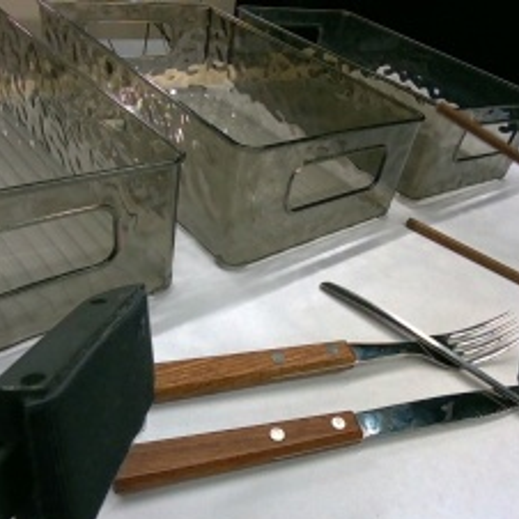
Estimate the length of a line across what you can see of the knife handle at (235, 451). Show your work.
Actual size ≈ 1.5 cm
Opposite edges: (231, 430), (239, 470)
Apparent size = √((239 − 231)² + (470 − 430)²) = 41 px
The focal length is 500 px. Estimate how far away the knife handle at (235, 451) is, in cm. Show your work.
Depth = focal length × actual size / apparent size = 500 × 1.5 / 41 = 18.3 cm
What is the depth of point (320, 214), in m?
0.312
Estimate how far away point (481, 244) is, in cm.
36.6
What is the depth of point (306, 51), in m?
0.403
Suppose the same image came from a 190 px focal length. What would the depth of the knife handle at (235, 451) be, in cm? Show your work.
Depth = focal length × actual size / apparent size = 190 × 1.5 / 41 = 7.0 cm
